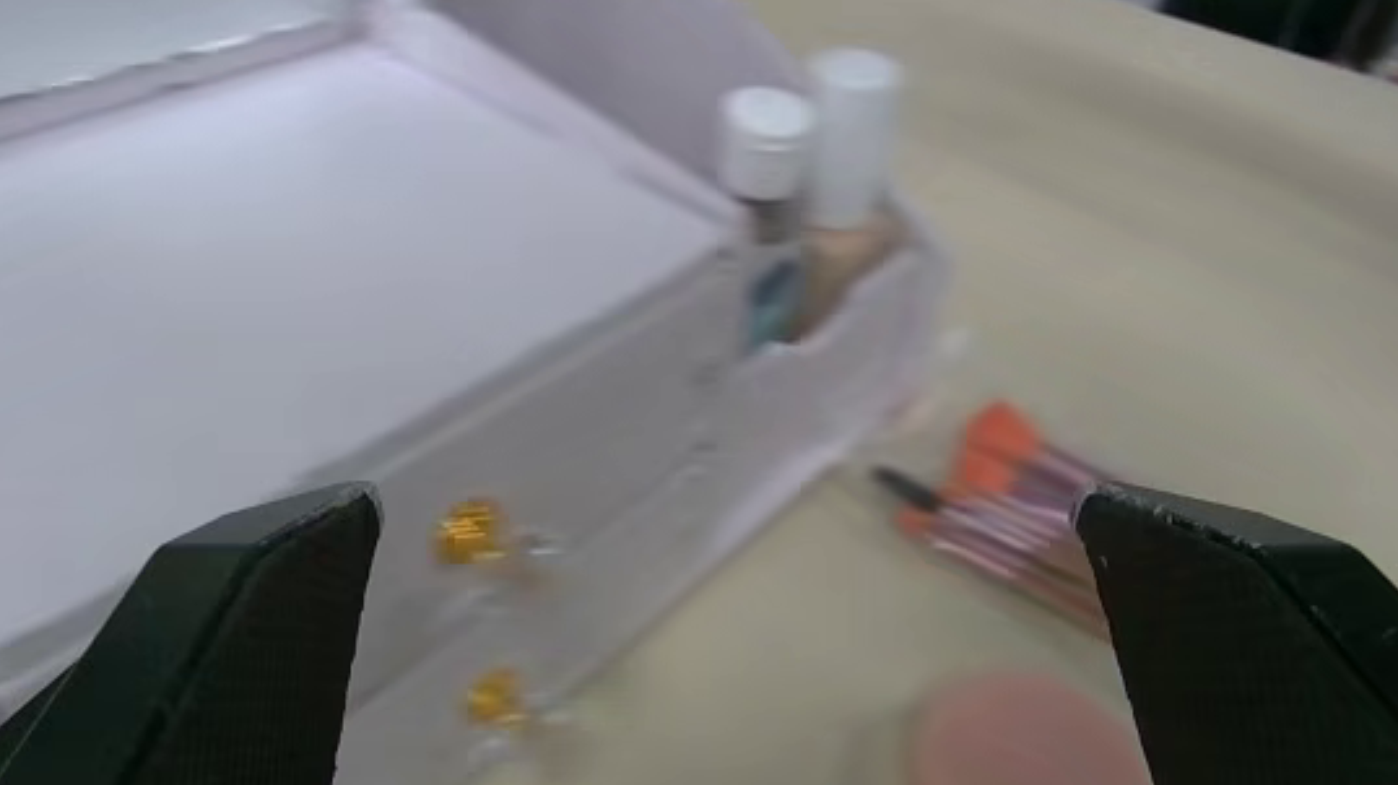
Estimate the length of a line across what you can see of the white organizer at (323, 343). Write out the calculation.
True size ≈ 17.7 cm
Edge pixels: (99, 82), (599, 664)
Size in pixels = √((599 - 99)² + (664 - 82)²) = 767 px
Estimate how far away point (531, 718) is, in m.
0.25
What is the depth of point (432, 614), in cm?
19.1
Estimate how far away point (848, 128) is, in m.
0.28
